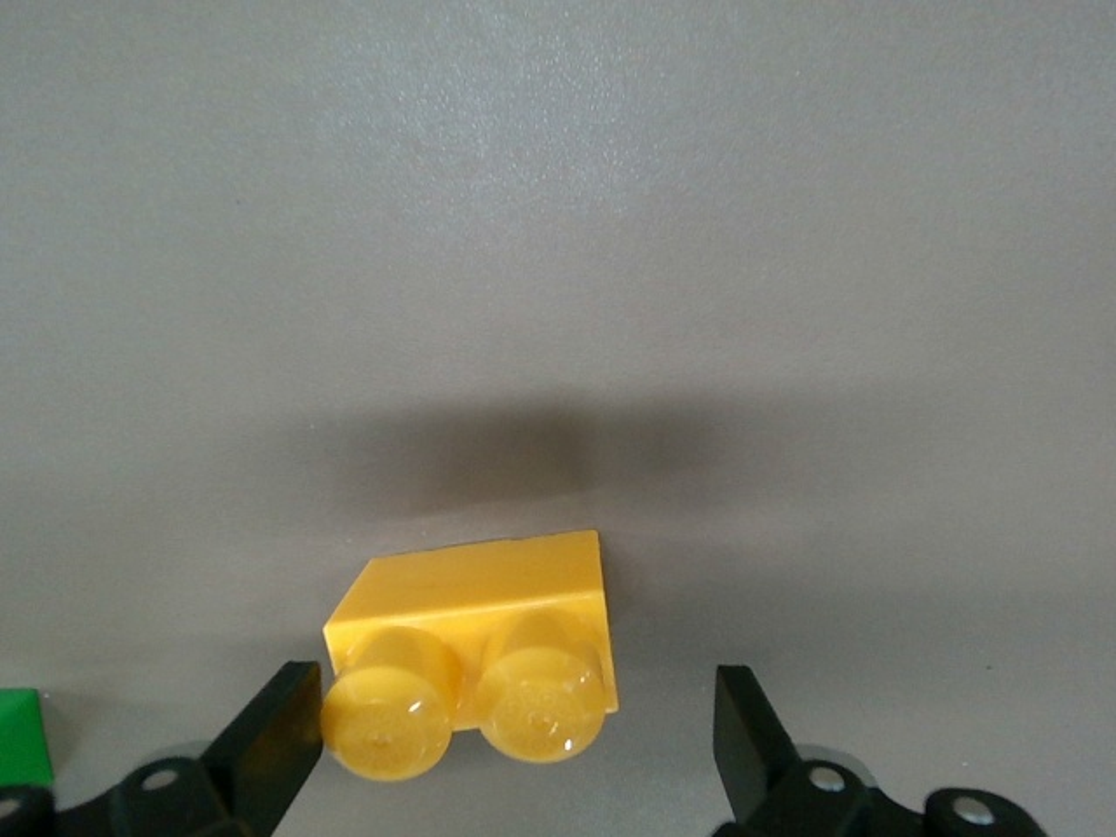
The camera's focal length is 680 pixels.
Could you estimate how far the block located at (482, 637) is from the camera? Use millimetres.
143

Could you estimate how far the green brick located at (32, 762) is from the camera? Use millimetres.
189

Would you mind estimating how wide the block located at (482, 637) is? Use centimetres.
5.6

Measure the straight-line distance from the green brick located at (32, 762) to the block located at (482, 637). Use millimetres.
148

